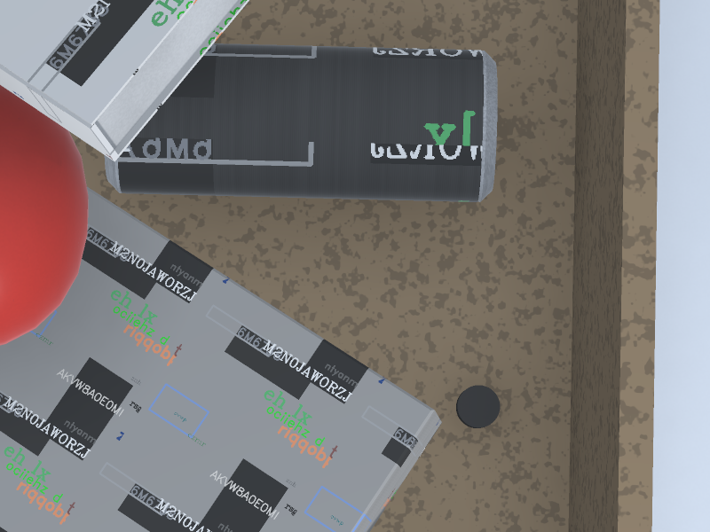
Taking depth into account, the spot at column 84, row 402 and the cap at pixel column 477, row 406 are 17.0 centimeters apart.
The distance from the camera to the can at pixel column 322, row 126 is 88.6 centimeters.
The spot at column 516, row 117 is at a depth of 94.0 centimeters.
